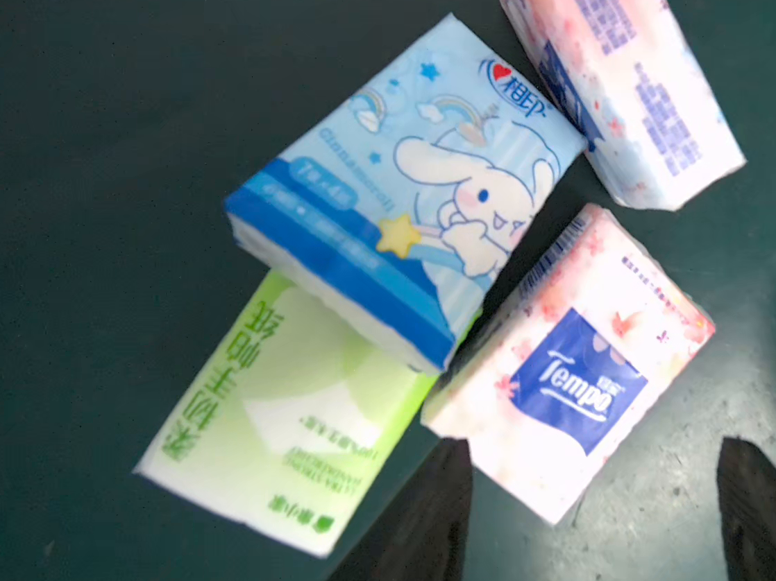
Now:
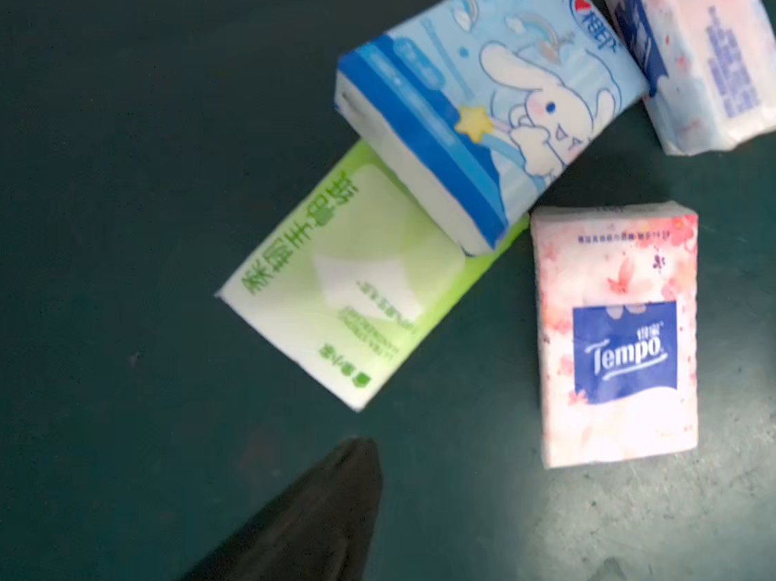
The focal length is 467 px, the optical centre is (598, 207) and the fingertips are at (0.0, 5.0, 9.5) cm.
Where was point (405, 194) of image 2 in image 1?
[335, 316]
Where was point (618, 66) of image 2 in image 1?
[550, 130]
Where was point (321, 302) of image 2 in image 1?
[261, 451]
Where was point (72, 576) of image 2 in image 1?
out of view
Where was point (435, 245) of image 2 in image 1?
[380, 361]
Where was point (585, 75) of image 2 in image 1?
[516, 150]
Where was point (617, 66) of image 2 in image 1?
[549, 131]
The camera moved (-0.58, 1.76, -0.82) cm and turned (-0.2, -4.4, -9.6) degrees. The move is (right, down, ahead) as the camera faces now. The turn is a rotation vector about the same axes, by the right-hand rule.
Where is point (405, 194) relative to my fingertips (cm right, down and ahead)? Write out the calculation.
Same point in image 1: (335, 316)
Lens distortion: small, but non-square pixels can throw off triangulation
Estimated depth ≈ 13.1 cm
Right of the camera = (x - centre x) · depth / focal length = (405 - 598) · 13.1 / 467 = -5.4 cm
Down from the camera = (y - centre y) · depth / focal length = (194 - 207) · 13.1 / 467 = -0.4 cm
Offset = (right, down, depth) - fingertips = (-5.4, -0.4, 13.1) - (0.0, 5.0, 9.5) = (-5.4, -5.4, 3.6) cm
Is that point where the fingertips would close? no
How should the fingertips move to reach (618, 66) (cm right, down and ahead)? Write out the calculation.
Same point in image 1: (550, 130)
Lens distortion: small
Without the rotation = (550, 130) rotated by (0.2, 4.4, 9.6) degrees = (599, 125)
Parallax in y = 125 - 66 = 59 px
Pixels from centre = 125 - 207 = -82 px
Depth = (focal length · move down - pixels from centre · move ahead) / parallax = (467 · 1.76 - (-82) · (-0.82)) / 59 = (821.92 - 67.24) / 59 = 754.68 / 59 = 12.8 cm
Right of the camera ≈ 0.5 cm
Down from the camera ≈ -3.6 cm
Offset = (right, down, depth) - fingertips = (0.5, -3.6, 12.8) - (0.0, 5.0, 9.5) = (0.5, -8.6, 3.3) cm
Is that point where the fingertips would close? no
